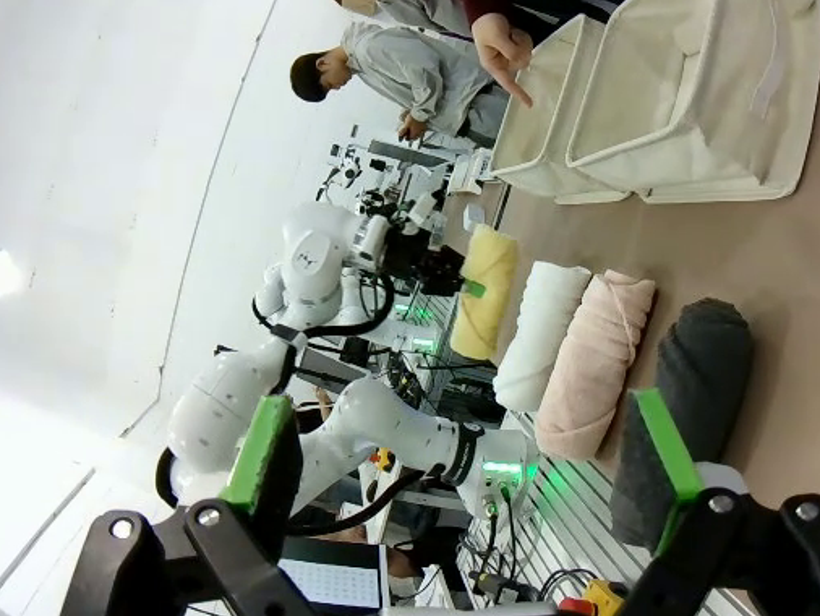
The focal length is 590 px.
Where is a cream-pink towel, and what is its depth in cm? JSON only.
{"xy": [598, 346], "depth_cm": 61.9}
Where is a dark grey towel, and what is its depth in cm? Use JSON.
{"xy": [704, 370], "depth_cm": 43.1}
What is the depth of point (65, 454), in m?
3.648
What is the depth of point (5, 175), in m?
4.143
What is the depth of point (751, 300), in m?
0.483
